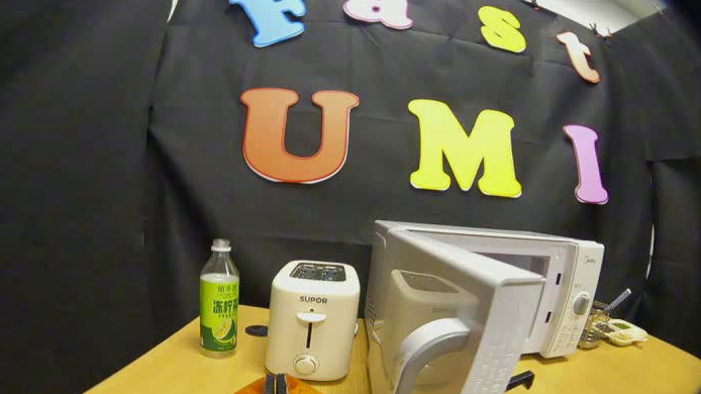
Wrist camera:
Prompt: From where the camera stands, is the point at (493, 153) or the point at (236, 229) closer?
Response: The point at (236, 229) is closer.

Prompt: Estimate the camera's range to the point at (327, 153). No need to be exact.
Response: About 32 in from the camera.

Prompt: Estimate depth: the point at (65, 189). No need to be exact.
Response: 19 in from the camera.

Prompt: How far does the point at (405, 108) lie from the point of view of this shot? No need to be exact.
Response: I'd estimate 34 in.

Prompt: whats closer to the camera the point at (205, 167) or the point at (538, 248)
Response: The nearer one is the point at (538, 248).

Prompt: Can you measure the point at (236, 229) to the point at (327, 153)? No need to be exact.
Response: Roughly 12 in in a straight line.

Prompt: The point at (493, 153) is how far from the point at (65, 189)? No need to be exact.
Response: The distance is about 42 in.

Prompt: Between the point at (405, 108) and the point at (538, 248), what's the distance? No need to be exact.
Response: Around 22 in.

